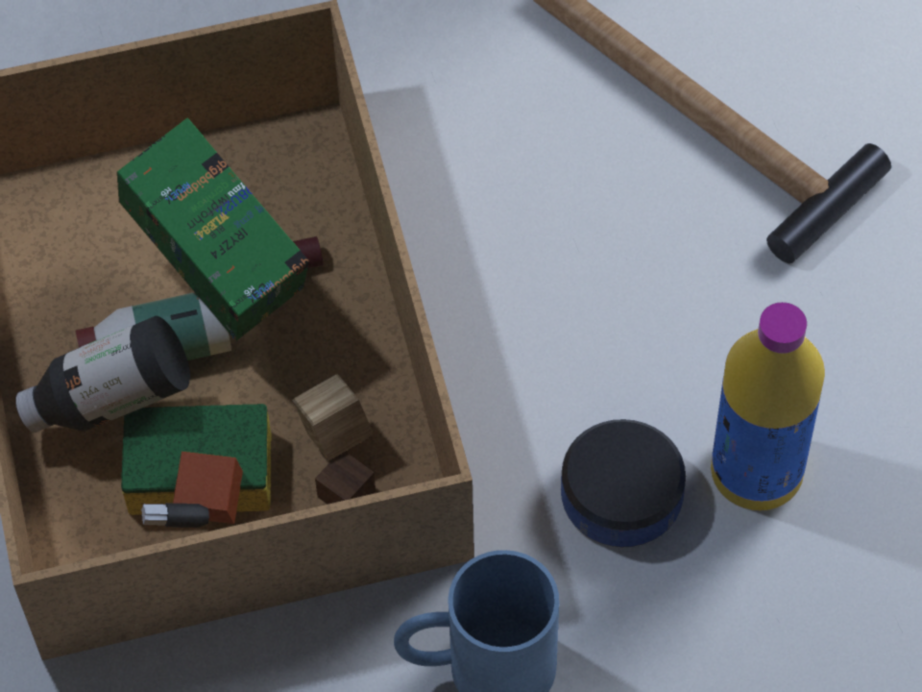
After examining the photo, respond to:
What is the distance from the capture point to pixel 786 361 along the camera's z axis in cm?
169.0

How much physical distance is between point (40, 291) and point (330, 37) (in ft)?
0.919

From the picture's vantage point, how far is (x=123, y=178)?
5.909ft

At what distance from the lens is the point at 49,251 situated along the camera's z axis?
6.378 ft

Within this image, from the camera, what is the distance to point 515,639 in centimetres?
178.3

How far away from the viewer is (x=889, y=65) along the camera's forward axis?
2.020m

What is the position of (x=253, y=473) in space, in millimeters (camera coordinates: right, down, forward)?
(-141, 87, 1805)

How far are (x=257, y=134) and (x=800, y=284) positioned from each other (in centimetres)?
42.1

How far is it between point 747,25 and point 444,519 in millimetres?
516

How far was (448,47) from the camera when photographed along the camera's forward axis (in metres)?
2.034

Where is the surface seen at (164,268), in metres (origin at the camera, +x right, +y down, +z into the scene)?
(-0.216, -0.056, 1.935)

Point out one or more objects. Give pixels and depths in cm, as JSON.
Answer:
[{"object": "hammer", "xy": [735, 132], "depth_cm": 196.2}]

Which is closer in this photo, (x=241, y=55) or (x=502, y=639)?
(x=502, y=639)

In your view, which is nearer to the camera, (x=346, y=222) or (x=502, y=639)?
(x=502, y=639)

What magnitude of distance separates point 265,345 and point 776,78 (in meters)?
0.445

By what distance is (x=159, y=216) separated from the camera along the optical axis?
70.76 inches

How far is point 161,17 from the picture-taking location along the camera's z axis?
205.3 cm
